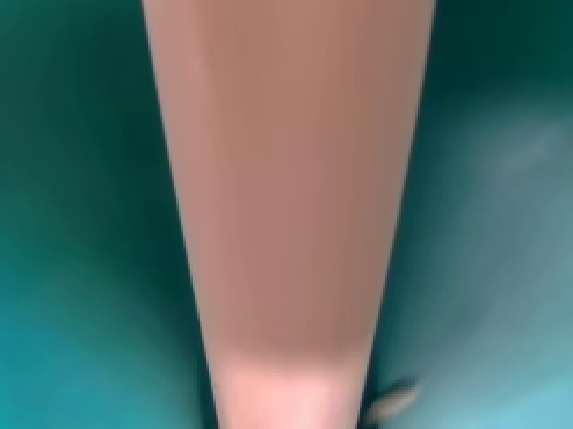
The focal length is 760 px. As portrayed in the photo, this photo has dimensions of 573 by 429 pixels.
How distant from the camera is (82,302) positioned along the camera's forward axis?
0.278 ft

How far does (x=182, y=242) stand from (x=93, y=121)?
0.015 meters

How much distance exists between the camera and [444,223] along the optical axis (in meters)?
0.074

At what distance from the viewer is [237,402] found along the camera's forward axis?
3.33 inches

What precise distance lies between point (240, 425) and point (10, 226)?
0.110 feet

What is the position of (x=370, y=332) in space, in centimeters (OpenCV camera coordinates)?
(0.9, 1.3, 8.0)

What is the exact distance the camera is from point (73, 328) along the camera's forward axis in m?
0.087

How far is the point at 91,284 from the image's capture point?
82 millimetres

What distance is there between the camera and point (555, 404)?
0.285 ft

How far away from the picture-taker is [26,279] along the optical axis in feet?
0.273

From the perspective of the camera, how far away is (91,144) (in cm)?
7.1

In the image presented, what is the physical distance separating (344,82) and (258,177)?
0.012 m

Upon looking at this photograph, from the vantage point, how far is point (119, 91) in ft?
0.219

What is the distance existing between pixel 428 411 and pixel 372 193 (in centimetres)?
3.5

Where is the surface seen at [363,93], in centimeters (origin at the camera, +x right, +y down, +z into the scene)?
(0.6, -1.0, 6.2)

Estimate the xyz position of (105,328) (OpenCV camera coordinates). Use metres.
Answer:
(-0.021, 0.013, 0.087)

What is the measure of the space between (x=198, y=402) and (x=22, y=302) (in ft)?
0.080
